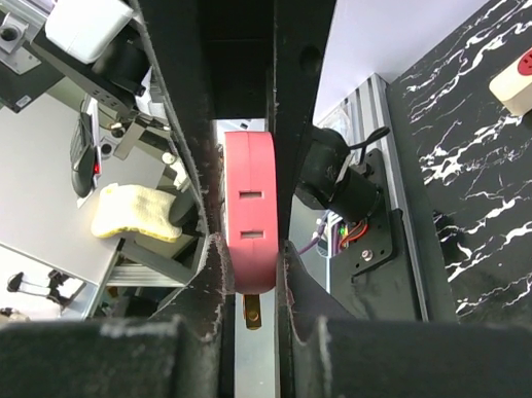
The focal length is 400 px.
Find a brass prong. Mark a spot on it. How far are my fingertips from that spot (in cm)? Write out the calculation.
Where the fingertips would meet: pixel (258, 246), depth ~ 14.9 cm
Brass prong: pixel (251, 311), depth ~ 13.4 cm
Ahead = object depth - fingertip depth = 13.4 - 14.9 = -1.5 cm
Right of the fingertips ~ -0.2 cm
Down from the fingertips ~ 2.0 cm
Total distance = sqrt(ahead**2 + right**2 + down**2) = sqrt((-1.5)**2 + (-0.2)**2 + 2.0**2) = 2.5 cm
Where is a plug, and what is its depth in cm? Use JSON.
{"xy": [250, 209], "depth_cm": 12.5}
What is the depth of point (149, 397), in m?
0.039
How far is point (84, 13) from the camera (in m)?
0.334
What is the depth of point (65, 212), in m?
2.269
